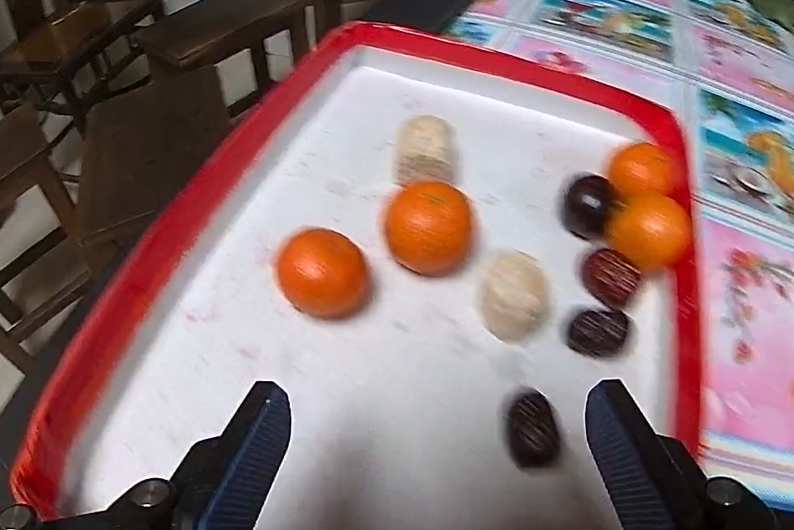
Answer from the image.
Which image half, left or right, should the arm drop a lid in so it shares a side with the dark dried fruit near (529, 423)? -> Right
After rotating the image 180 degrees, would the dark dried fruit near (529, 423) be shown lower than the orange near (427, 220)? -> No
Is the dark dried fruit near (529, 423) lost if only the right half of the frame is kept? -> No
